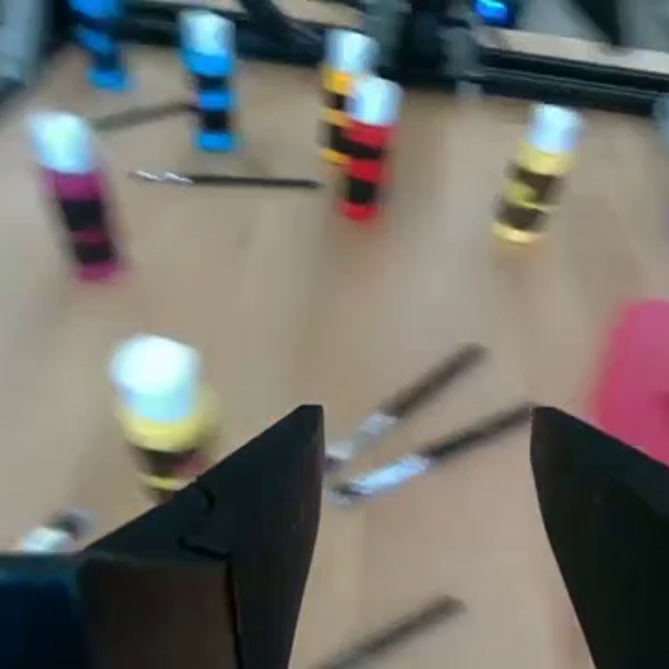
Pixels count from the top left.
(1) Which of the pink black-banded bottle @ [60, 131] or the yellow bottle @ [539, 166] does not have the other one to its right, from the camera's view?
A) the yellow bottle B) the pink black-banded bottle
Solution: A
(2) If the pink black-banded bottle @ [60, 131] stays put and the yellow bottle @ [539, 166] is nudged so they touch, which way is the yellow bottle @ [539, 166] nudged, right or left, as the camera sees it?
A) left B) right
Solution: A
